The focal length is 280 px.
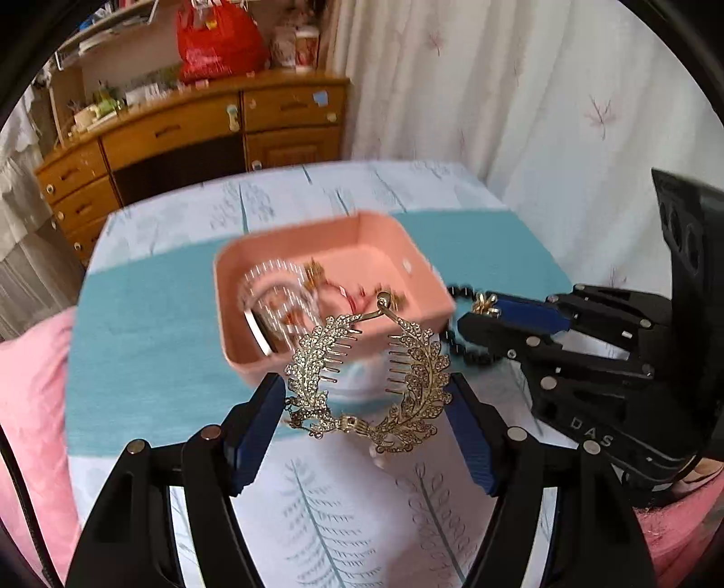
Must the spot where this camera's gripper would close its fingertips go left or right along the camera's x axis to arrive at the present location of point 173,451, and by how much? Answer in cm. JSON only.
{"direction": "left", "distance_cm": 5.9}

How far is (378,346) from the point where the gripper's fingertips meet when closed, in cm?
9.2

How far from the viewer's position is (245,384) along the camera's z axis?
20.5 centimetres

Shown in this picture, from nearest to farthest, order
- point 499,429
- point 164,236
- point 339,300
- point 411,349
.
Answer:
1. point 499,429
2. point 411,349
3. point 339,300
4. point 164,236

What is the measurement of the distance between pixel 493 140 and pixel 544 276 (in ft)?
0.98

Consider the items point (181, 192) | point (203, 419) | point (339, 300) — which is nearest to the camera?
point (203, 419)

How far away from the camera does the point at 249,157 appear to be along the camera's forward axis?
2.604ft

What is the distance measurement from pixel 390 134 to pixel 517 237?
0.43m

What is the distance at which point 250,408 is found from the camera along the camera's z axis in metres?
0.09

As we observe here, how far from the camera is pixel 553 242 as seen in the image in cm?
36.0

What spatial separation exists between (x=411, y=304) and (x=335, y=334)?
0.15 meters

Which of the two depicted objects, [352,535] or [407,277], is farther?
[407,277]

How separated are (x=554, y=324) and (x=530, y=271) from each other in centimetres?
24.5

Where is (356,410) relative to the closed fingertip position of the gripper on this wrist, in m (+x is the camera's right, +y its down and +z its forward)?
(-0.003, 0.046, 0.075)

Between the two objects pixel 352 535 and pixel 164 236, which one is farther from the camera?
pixel 164 236

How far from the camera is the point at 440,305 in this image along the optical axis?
9.14 inches

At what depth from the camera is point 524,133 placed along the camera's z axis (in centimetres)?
34.9

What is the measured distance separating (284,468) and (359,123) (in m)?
0.89

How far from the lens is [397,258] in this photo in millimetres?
278

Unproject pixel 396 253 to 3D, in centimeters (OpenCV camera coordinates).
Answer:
(3.6, -5.4, 27.7)

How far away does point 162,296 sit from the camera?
9.32 inches

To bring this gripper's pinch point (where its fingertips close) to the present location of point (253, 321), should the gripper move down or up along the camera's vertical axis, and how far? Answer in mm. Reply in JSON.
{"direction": "up", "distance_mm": 23}

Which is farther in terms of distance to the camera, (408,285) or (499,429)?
(408,285)

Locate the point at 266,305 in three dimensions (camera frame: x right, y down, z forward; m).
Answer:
(-0.079, -0.001, 0.225)

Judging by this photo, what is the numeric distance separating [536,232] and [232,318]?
17.88 inches

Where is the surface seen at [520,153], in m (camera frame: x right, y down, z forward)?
(0.273, -0.262, 0.365)

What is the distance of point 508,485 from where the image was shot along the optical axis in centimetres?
5.2
